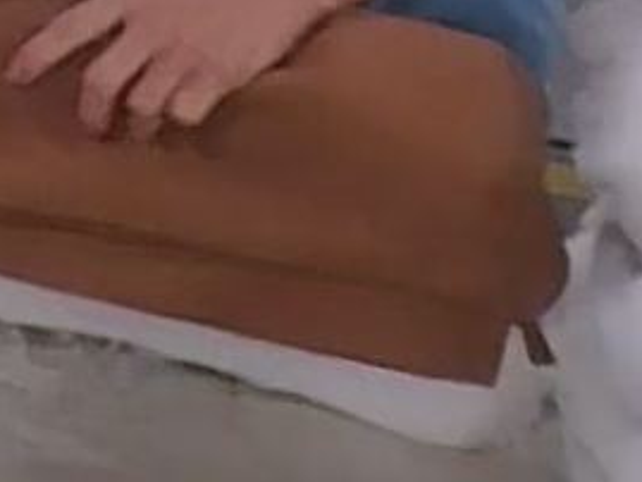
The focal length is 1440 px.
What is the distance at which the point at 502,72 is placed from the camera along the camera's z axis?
837mm

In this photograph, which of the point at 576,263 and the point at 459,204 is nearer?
the point at 459,204

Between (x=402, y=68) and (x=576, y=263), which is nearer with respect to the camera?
(x=402, y=68)

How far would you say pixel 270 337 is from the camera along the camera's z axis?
882mm

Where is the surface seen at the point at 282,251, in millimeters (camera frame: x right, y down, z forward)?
(-23, 6, 860)

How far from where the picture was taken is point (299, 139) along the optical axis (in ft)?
2.742

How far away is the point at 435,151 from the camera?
0.847 meters

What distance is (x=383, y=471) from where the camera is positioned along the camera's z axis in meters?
0.913

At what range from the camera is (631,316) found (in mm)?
696

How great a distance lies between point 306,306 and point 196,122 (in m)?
0.139

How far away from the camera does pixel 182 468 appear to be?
0.867 m

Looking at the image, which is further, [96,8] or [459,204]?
[459,204]

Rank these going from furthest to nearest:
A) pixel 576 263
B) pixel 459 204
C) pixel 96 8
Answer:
pixel 576 263 → pixel 459 204 → pixel 96 8

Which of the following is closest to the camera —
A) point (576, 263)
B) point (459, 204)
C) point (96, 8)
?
point (96, 8)

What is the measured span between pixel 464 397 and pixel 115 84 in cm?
29.1

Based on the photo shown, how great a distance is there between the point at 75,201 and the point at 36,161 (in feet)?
0.110

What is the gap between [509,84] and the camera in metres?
0.838

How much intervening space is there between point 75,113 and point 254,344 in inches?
7.24

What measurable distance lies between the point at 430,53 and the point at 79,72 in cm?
19.9

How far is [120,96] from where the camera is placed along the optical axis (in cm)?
78.9

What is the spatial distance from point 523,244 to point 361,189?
101 mm

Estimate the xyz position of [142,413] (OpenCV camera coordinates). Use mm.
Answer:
(-112, 108, 900)

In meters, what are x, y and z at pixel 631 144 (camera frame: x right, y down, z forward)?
(0.162, -0.051, 0.776)
